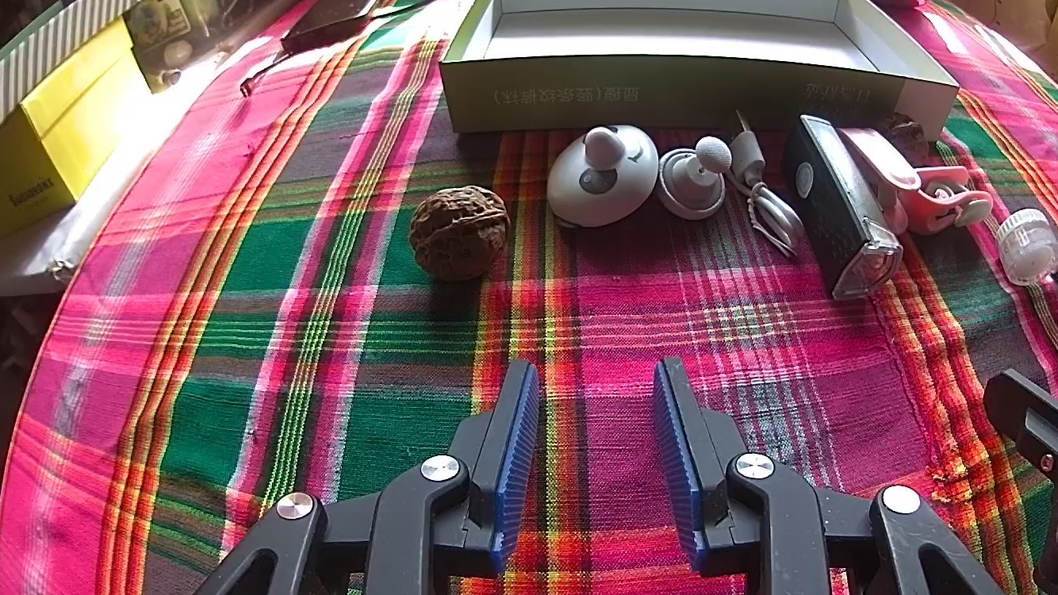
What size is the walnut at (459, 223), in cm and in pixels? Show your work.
Actual size ~ 2.8 cm
Endpoints: (459, 187), (459, 279)
Size in the image = 279 - 187 = 92 px
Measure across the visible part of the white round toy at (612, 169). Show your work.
Actual size ~ 4.1 cm
Endpoints: (553, 211), (652, 142)
Size in the image = sqrt((652 - 553)**2 + (211 - 142)**2) = 121 px
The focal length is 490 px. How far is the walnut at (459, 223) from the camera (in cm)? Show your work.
Distance from the camera = focal length * actual size / size in the image = 490 * 2.8 / 92 = 14.9 cm
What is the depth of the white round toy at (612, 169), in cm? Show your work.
Distance from the camera = focal length * actual size / size in the image = 490 * 4.1 / 121 = 16.6 cm
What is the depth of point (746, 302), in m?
0.144
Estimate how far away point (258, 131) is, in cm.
22.6
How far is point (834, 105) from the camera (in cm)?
18.9
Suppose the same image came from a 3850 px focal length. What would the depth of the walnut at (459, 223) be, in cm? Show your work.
Distance from the camera = focal length * actual size / size in the image = 3850 * 2.8 / 92 = 117.2 cm
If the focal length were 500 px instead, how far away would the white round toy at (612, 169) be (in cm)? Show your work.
Distance from the camera = focal length * actual size / size in the image = 500 * 4.1 / 121 = 16.9 cm
